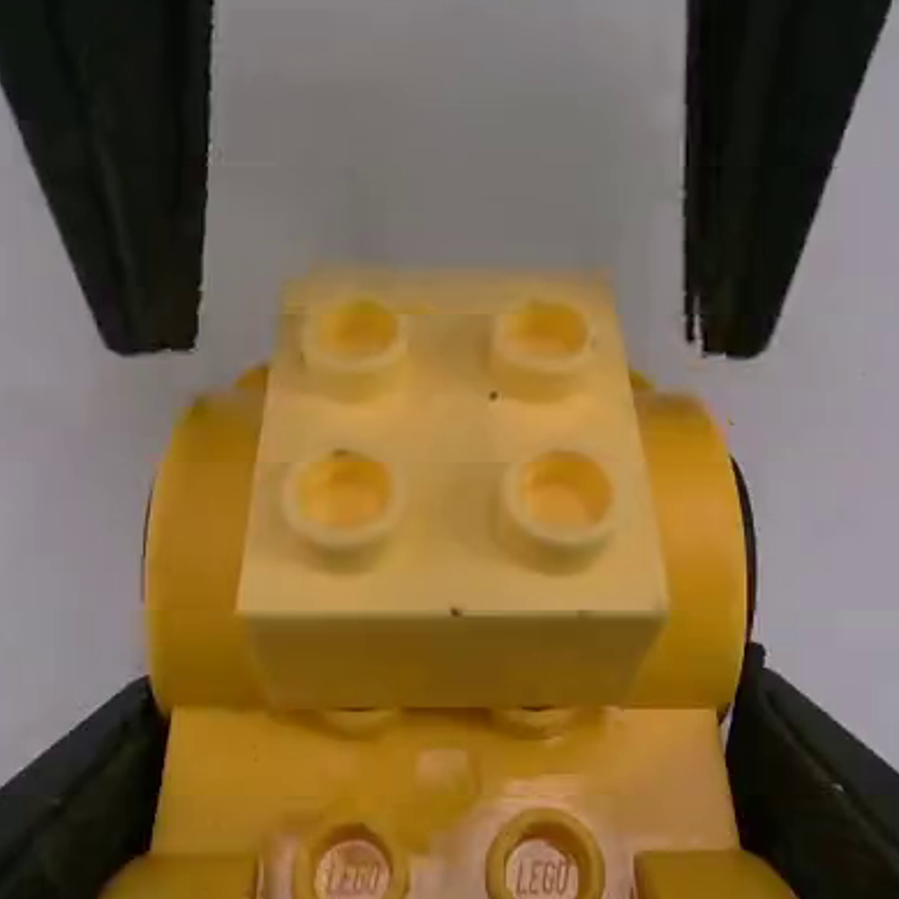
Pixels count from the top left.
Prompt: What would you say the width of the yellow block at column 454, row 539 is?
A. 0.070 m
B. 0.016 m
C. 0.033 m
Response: C

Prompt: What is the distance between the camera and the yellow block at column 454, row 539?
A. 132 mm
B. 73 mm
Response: B

